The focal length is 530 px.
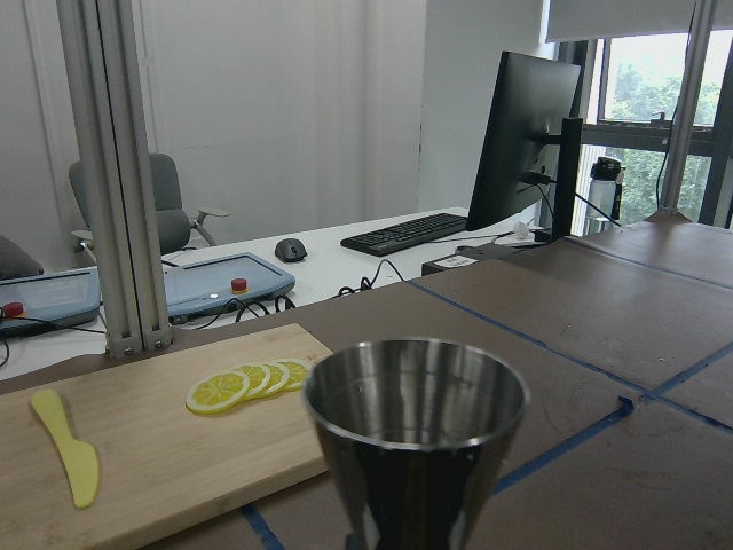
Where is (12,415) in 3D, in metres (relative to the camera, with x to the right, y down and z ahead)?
(-0.309, 0.120, 0.461)

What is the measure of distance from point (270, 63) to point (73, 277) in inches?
73.38

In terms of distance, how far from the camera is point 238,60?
8.195 ft

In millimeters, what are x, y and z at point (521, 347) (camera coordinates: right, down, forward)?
(183, 83, 633)

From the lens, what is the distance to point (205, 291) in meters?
1.00

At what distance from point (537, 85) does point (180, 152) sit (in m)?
1.87

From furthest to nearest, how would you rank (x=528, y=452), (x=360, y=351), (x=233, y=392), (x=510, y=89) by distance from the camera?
(x=510, y=89)
(x=233, y=392)
(x=528, y=452)
(x=360, y=351)

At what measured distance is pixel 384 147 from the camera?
2545 mm

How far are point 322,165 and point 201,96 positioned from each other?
28.71 inches

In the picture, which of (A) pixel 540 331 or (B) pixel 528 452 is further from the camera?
(A) pixel 540 331

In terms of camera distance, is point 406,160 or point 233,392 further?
point 406,160

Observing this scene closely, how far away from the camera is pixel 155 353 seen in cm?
59.0

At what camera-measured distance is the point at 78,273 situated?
106.7cm

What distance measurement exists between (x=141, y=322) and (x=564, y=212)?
0.90 metres

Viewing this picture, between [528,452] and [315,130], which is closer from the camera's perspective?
[528,452]

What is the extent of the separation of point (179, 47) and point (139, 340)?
6.947 ft

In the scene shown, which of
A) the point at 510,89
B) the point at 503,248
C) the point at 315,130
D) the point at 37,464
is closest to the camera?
the point at 37,464

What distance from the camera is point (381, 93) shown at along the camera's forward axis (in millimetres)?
2485

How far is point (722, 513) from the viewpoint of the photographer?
1.271 feet

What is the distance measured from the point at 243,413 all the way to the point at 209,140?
2.28 m

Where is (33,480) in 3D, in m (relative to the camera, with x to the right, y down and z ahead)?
(-0.243, 0.148, 0.386)

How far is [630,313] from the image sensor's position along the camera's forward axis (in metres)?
0.73

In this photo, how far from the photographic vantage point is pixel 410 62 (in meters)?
2.32
